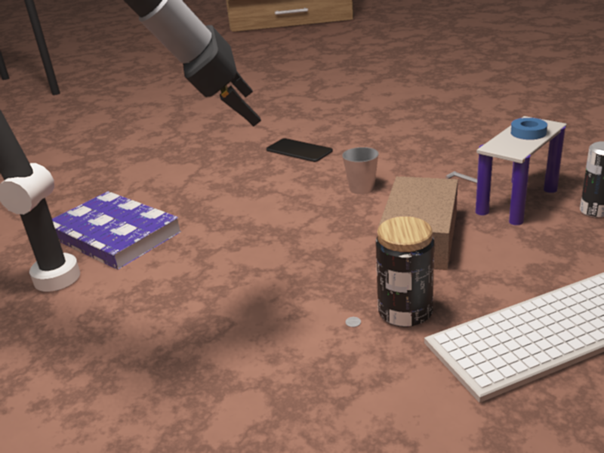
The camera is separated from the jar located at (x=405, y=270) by 35 in.
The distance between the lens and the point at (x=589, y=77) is 72 in.
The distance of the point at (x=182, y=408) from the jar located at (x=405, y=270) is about 14 in.
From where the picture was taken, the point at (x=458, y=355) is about 34 in away.
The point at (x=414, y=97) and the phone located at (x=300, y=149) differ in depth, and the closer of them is the phone located at (x=300, y=149).
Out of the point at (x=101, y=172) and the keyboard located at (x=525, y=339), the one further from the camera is the point at (x=101, y=172).
